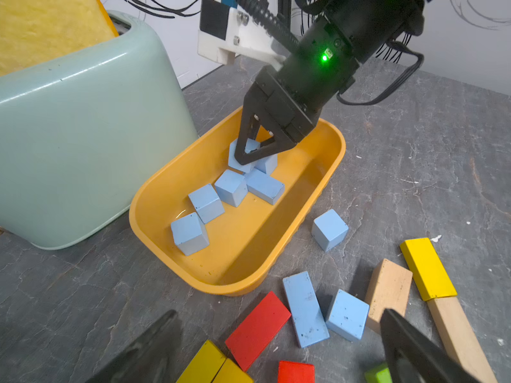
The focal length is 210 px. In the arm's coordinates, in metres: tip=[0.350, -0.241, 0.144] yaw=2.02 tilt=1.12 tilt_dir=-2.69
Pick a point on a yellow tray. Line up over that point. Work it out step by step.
Yellow tray: at (238, 289)
Spot straight below the gripper: (280, 341)
Error right in the picture ~ -0.034 m
Error up in the picture ~ 0.029 m
Picture right, in the arm's axes = (cos(yaw), sin(yaw)) = (cos(2.02), sin(2.02)) = (-0.434, 0.901)
Picture up, in the arm's axes = (-sin(yaw), cos(yaw)) = (-0.901, -0.434)
Move = error right * picture right + error up * picture up = -0.034 * (-0.434, 0.901) + 0.029 * (-0.901, -0.434) = (-0.011, -0.043) m
New position = tip + move = (0.350, -0.241) + (-0.011, -0.043) = (0.339, -0.284) m
Length of the move = sqrt((-0.011)**2 + (-0.043)**2) = 0.044 m
Lined up already (within 0.02 m)? 0.044 >= 0.02, so no
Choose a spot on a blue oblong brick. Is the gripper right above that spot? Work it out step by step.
Blue oblong brick: at (305, 308)
Spot straight below the gripper: (280, 341)
Error right in the picture ~ 0.026 m
Error up in the picture ~ 0.025 m
Picture right, in the arm's axes = (cos(yaw), sin(yaw)) = (cos(2.02), sin(2.02)) = (-0.434, 0.901)
Picture up, in the arm's axes = (-sin(yaw), cos(yaw)) = (-0.901, -0.434)
Move = error right * picture right + error up * picture up = 0.026 * (-0.434, 0.901) + 0.025 * (-0.901, -0.434) = (-0.034, 0.013) m
New position = tip + move = (0.350, -0.241) + (-0.034, 0.013) = (0.316, -0.228) m
Length of the move = sqrt((-0.034)**2 + 0.013**2) = 0.036 m
Lined up (within 0.02 m)? 0.036 >= 0.02, so no
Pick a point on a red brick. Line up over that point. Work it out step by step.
Red brick: at (256, 328)
Spot straight below the gripper: (280, 341)
Error right in the picture ~ -0.022 m
Error up in the picture ~ 0.010 m
Picture right, in the arm's axes = (cos(yaw), sin(yaw)) = (cos(2.02), sin(2.02)) = (-0.434, 0.901)
Picture up, in the arm's axes = (-sin(yaw), cos(yaw)) = (-0.901, -0.434)
Move = error right * picture right + error up * picture up = -0.022 * (-0.434, 0.901) + 0.010 * (-0.901, -0.434) = (0.001, -0.024) m
New position = tip + move = (0.350, -0.241) + (0.001, -0.024) = (0.351, -0.265) m
Length of the move = sqrt(0.001**2 + (-0.024)**2) = 0.024 m
Lined up already (within 0.02 m)? 0.024 >= 0.02, so no
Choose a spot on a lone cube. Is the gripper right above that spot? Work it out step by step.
Lone cube: at (330, 228)
Spot straight below the gripper: (280, 341)
Error right in the picture ~ 0.057 m
Error up in the picture ~ 0.099 m
Picture right, in the arm's axes = (cos(yaw), sin(yaw)) = (cos(2.02), sin(2.02)) = (-0.434, 0.901)
Picture up, in the arm's axes = (-sin(yaw), cos(yaw)) = (-0.901, -0.434)
Move = error right * picture right + error up * picture up = 0.057 * (-0.434, 0.901) + 0.099 * (-0.901, -0.434) = (-0.114, 0.008) m
New position = tip + move = (0.350, -0.241) + (-0.114, 0.008) = (0.236, -0.233) m
Length of the move = sqrt((-0.114)**2 + 0.008**2) = 0.114 m
Lined up (within 0.02 m)? 0.114 >= 0.02, so no
